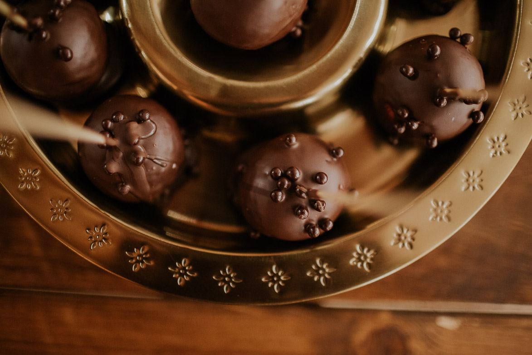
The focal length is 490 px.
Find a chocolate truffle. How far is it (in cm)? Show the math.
Pixel: (429, 89)
Opposite edges: (384, 129), (472, 41)
Span in pixels = √((472 − 384)² + (129 − 41)²) = 124 px
Physical span ≈ 4.1 cm
Distance from the camera = focal length × physical span / span in pixels = 490 × 4.1 / 124 = 16.2 cm
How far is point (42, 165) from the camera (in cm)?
16.7
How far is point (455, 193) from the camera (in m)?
0.17
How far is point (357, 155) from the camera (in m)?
0.19
